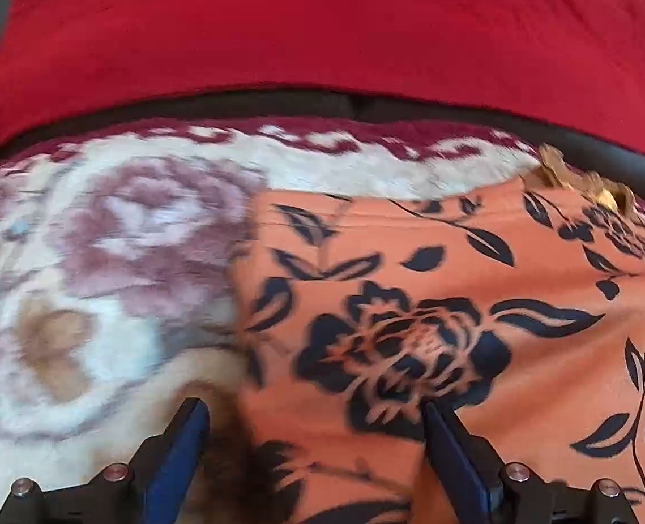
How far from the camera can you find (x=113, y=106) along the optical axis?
31.1 cm

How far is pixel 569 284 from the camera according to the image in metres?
0.125

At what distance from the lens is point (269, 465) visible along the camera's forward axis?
9.0 cm

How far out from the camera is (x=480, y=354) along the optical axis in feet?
0.352

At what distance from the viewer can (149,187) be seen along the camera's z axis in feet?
0.675

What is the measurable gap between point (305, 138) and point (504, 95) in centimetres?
24.8

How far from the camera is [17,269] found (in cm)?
15.7

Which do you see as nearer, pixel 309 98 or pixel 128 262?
pixel 128 262

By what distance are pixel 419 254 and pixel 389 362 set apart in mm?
63

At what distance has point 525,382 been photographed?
0.102m

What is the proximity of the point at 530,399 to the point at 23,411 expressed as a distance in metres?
0.217

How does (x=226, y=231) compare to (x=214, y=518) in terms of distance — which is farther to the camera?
(x=226, y=231)

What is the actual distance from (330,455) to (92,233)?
17.9 centimetres

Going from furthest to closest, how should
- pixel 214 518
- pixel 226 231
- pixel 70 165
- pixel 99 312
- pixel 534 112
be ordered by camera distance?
pixel 534 112 → pixel 70 165 → pixel 226 231 → pixel 99 312 → pixel 214 518

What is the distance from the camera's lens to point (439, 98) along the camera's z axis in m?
0.338

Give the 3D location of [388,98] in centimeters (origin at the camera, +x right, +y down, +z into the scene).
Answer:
(7.1, -17.9, 34.3)

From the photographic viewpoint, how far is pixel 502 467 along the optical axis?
0.221 feet

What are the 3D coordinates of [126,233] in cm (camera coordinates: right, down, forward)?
(-11.2, -2.0, 17.7)

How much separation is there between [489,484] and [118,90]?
17.34 inches

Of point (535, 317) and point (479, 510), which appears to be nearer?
point (479, 510)

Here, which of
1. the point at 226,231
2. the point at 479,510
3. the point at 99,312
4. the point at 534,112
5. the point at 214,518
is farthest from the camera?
the point at 534,112

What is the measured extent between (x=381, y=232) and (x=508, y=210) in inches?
3.28

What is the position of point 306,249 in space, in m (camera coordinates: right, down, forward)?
(-0.007, -0.005, 0.149)
